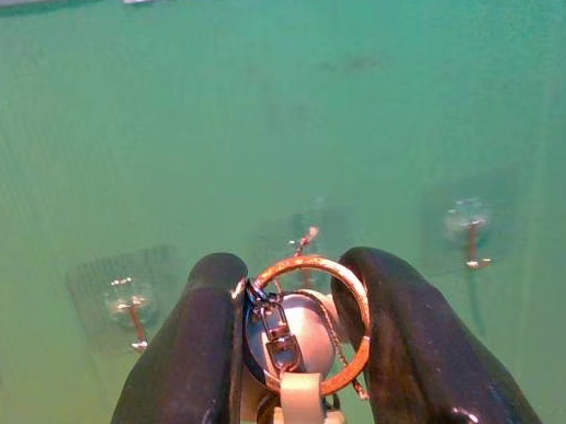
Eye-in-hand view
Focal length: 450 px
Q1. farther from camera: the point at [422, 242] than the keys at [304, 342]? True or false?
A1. true

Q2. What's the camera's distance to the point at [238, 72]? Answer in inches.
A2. 7.4 in

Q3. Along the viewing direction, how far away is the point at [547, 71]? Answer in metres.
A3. 0.215 m

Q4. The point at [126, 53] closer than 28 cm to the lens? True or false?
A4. true

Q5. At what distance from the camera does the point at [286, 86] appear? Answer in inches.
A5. 7.6 in

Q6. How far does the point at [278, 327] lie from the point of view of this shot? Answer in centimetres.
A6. 8.8 cm

